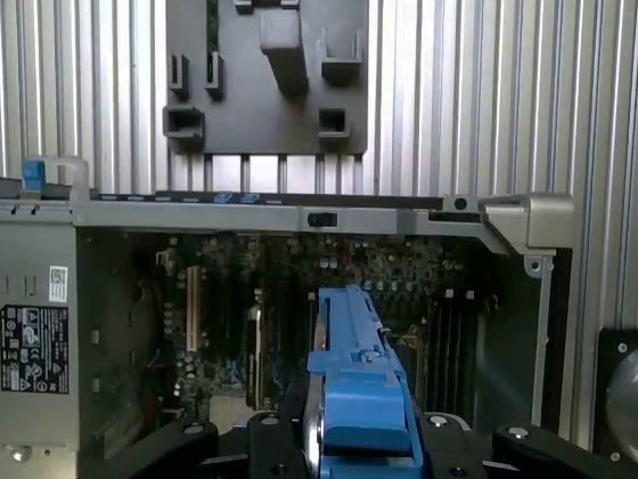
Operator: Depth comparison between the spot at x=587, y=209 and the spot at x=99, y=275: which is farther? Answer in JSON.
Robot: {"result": "spot at x=587, y=209"}
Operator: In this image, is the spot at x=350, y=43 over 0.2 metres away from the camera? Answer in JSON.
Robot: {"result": true}
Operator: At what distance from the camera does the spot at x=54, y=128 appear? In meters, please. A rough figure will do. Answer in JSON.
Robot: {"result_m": 0.47}
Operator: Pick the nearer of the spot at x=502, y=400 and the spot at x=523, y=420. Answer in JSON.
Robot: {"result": "spot at x=523, y=420"}
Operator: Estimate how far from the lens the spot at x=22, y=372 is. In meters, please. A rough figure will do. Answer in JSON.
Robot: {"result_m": 0.32}
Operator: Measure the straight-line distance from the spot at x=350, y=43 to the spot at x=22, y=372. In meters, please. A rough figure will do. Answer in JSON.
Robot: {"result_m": 0.41}
